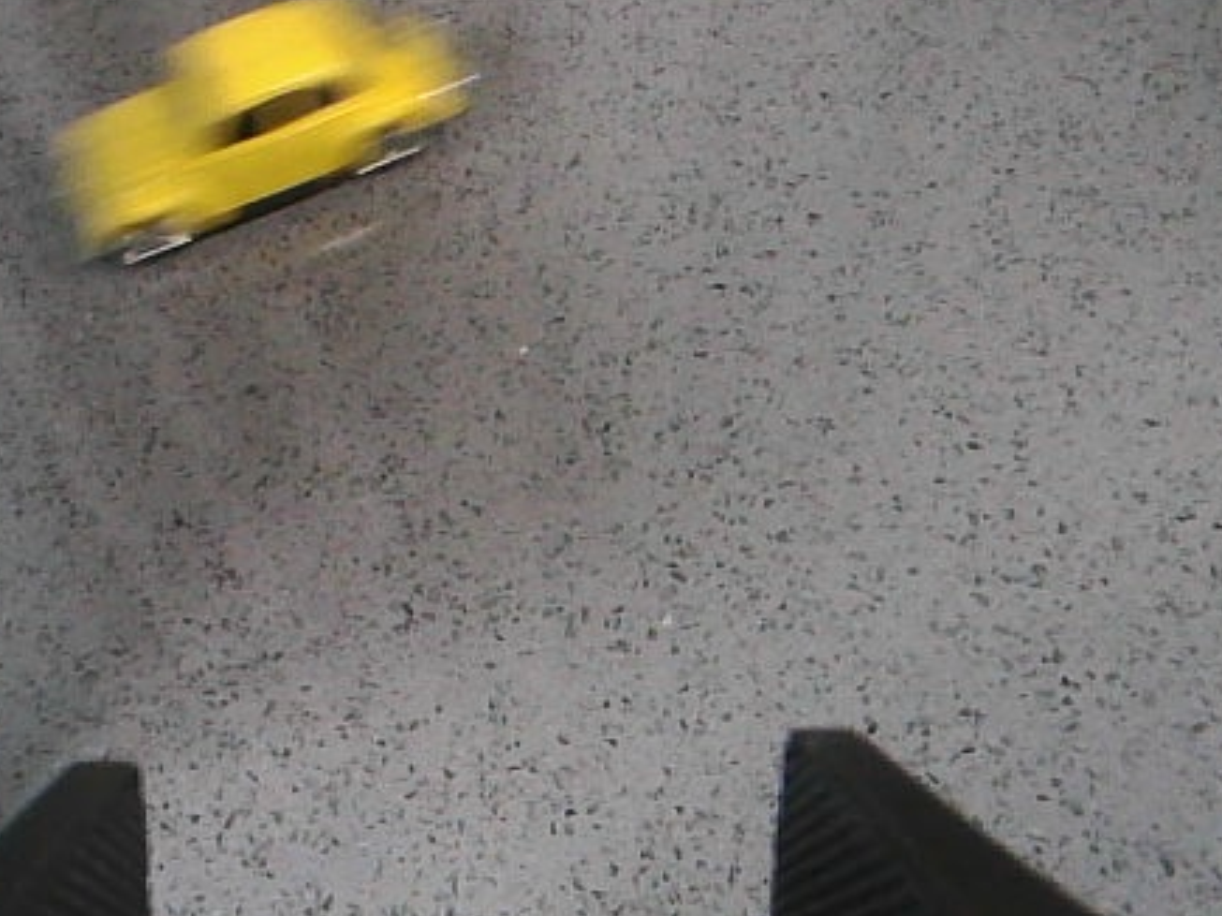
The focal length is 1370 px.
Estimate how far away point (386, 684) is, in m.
0.309
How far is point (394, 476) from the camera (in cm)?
34.0
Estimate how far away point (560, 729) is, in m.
0.299
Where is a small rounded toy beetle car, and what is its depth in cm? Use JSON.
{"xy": [301, 94], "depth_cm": 36.9}
